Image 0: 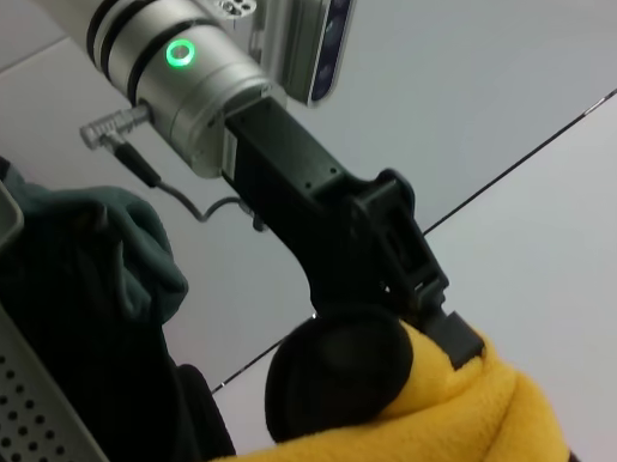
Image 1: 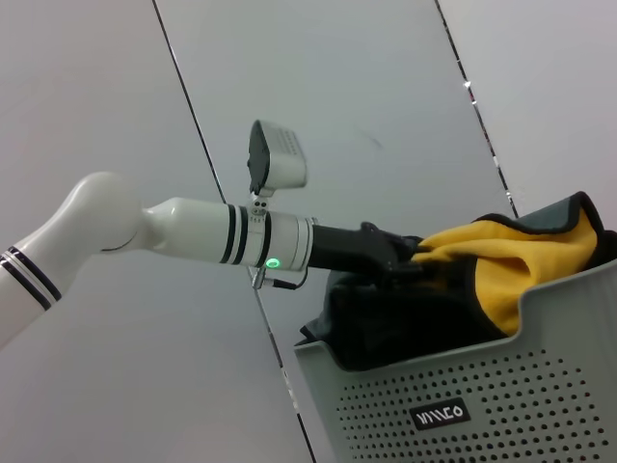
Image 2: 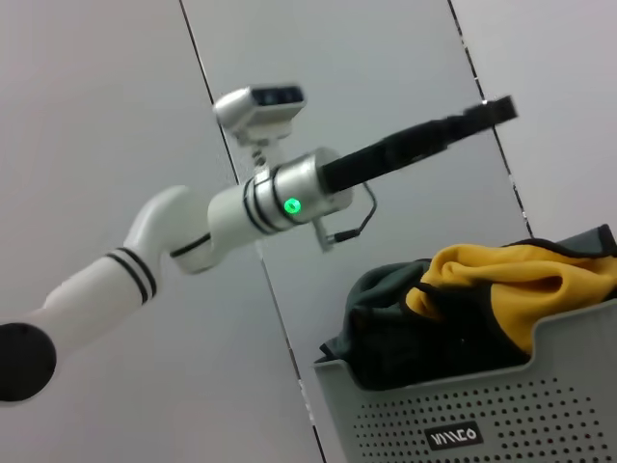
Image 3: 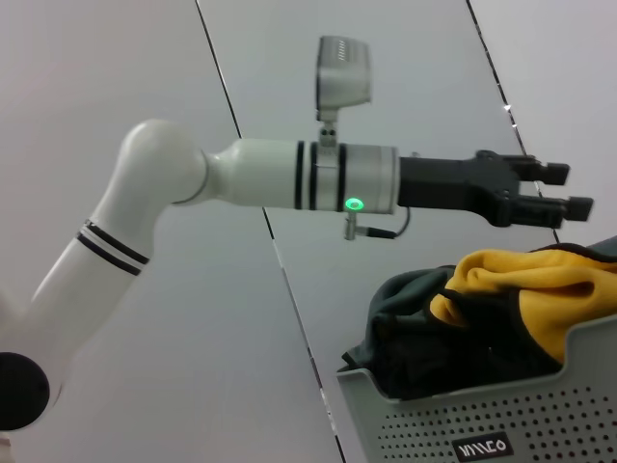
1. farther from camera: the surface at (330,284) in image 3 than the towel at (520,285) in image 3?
yep
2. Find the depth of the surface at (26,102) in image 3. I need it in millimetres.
829 mm
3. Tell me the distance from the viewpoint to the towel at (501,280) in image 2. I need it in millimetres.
563 mm
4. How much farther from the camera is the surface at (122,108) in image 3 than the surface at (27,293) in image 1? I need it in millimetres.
408 mm
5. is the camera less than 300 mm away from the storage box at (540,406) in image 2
nope
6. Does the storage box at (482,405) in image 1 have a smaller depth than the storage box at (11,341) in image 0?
nope
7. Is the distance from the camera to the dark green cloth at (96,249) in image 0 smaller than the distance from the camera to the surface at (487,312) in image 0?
yep
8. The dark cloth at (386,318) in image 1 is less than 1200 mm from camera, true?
yep
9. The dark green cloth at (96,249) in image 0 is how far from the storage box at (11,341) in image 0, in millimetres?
88 mm
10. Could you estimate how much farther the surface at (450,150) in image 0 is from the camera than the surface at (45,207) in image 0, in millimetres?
370 mm
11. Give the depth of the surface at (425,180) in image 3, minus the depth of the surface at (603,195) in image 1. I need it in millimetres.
-226 mm
